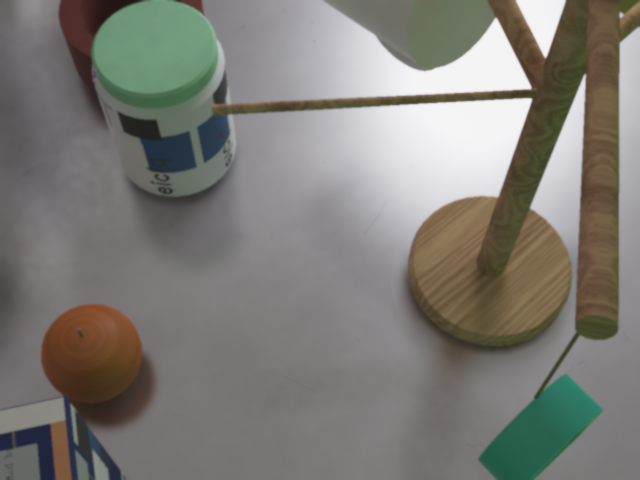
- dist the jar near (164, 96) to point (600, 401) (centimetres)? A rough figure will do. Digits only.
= 34
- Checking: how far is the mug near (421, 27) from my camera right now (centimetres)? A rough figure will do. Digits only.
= 52
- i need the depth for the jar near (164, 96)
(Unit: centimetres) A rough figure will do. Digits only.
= 56
